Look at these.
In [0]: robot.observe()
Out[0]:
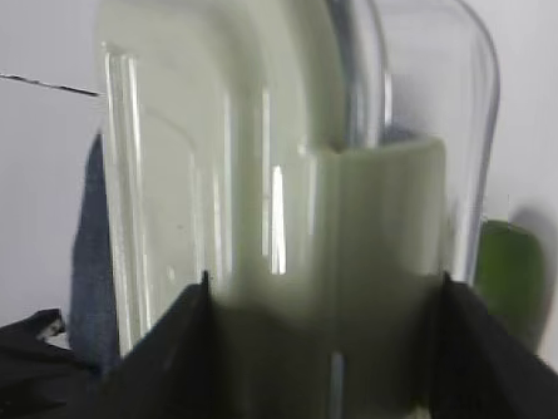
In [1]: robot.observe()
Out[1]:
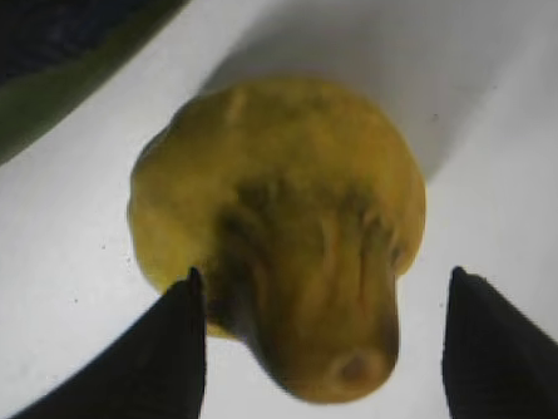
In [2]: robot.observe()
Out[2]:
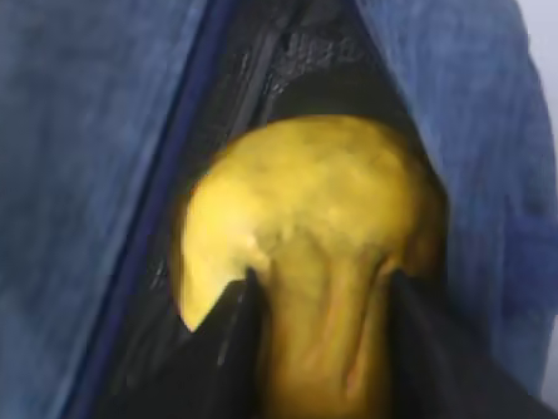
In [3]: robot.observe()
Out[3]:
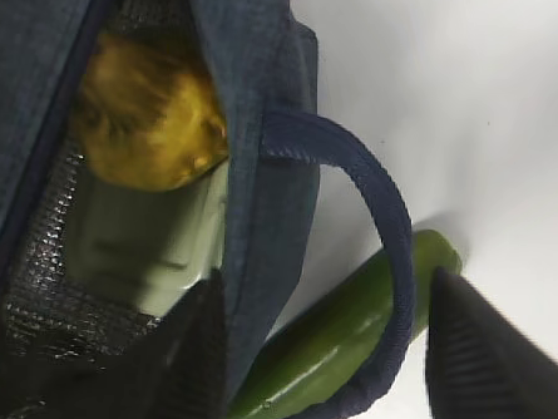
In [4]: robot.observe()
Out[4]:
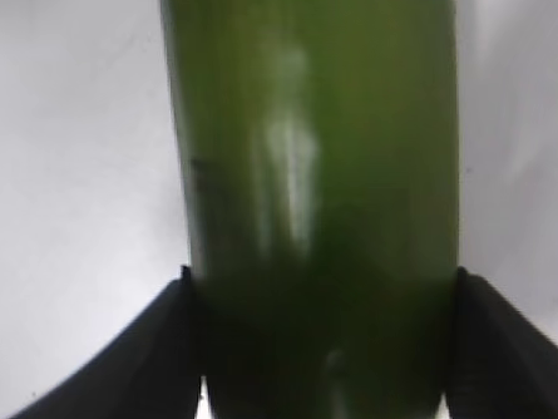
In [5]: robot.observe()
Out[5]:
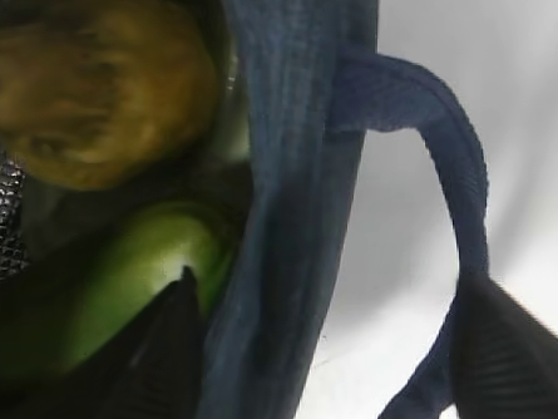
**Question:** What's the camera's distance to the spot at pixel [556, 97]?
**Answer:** 28.5 cm.

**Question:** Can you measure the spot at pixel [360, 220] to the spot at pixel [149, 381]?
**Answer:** 21.5 cm.

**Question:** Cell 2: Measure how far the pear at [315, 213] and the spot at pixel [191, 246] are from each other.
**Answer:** 2.8 cm.

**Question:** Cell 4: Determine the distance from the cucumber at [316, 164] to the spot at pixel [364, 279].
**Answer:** 2.0 cm.

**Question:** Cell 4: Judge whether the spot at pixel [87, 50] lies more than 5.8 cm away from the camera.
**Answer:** Yes.

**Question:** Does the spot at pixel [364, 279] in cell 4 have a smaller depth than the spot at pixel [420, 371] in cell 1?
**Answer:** Yes.

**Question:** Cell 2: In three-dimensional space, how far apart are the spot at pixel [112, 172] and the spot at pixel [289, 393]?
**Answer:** 6.2 cm.

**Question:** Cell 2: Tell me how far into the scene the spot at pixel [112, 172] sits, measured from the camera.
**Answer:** 13.3 cm.

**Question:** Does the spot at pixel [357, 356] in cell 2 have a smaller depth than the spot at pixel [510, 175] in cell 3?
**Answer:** Yes.

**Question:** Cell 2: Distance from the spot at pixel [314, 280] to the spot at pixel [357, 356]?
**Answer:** 1.4 cm.

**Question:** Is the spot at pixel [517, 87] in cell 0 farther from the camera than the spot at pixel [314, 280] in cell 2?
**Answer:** Yes.

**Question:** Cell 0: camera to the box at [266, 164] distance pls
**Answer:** 9.7 cm.

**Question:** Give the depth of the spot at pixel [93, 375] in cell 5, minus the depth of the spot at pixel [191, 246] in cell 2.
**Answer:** -3.6 cm.

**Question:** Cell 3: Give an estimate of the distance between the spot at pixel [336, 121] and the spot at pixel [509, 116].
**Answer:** 9.6 cm.

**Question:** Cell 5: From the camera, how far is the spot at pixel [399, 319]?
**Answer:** 28.6 cm.

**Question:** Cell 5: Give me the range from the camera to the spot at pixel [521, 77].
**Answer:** 29.0 cm.

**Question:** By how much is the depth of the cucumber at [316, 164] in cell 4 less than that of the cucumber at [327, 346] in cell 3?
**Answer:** 21.1 cm.

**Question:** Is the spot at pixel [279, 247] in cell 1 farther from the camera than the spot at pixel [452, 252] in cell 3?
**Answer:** No.

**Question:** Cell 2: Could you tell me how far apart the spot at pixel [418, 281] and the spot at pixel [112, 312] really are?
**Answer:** 6.6 cm.

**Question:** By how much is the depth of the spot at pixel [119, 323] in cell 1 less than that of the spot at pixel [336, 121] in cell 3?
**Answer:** 14.3 cm.

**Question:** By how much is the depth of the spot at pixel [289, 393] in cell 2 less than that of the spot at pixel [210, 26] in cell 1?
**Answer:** 7.4 cm.

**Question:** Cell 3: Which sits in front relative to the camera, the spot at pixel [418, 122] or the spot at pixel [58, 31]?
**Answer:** The spot at pixel [58, 31].

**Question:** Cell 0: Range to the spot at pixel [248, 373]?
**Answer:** 10.7 cm.

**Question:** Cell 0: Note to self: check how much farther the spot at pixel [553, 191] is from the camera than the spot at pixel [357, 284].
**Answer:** 21.1 cm.

